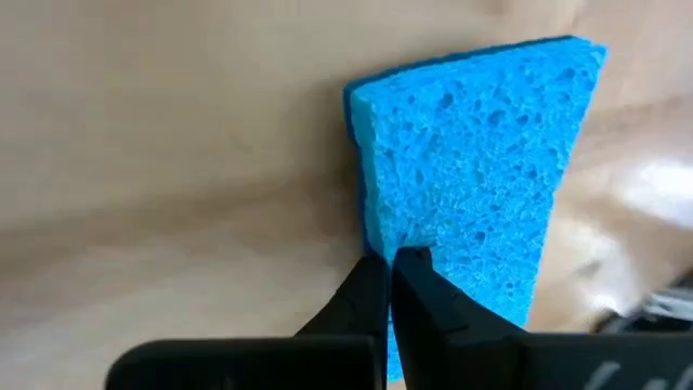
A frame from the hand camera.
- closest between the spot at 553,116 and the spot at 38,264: the spot at 38,264
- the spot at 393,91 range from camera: 78 mm
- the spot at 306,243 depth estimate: 94 mm
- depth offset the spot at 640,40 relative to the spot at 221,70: 63 mm
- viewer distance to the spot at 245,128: 74 mm
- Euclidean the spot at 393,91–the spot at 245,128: 33 mm
